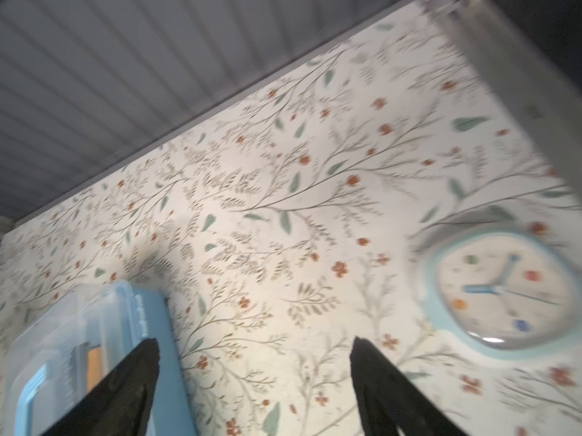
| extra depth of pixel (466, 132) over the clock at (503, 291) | 7.6 centimeters |
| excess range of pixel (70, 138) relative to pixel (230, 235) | 10.5 centimeters |
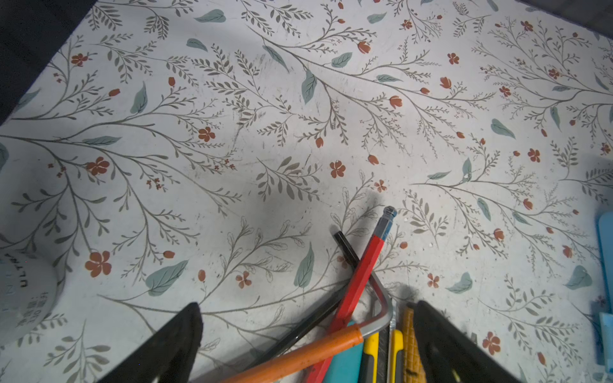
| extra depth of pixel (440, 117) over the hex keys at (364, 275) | 7.4 centimeters |
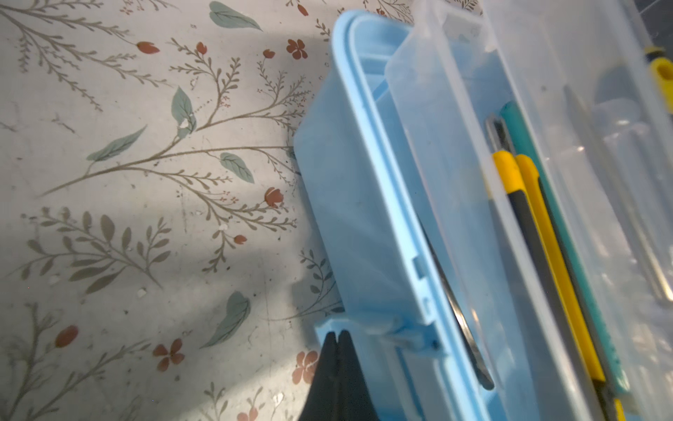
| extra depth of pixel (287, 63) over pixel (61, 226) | 6.7 centimeters |
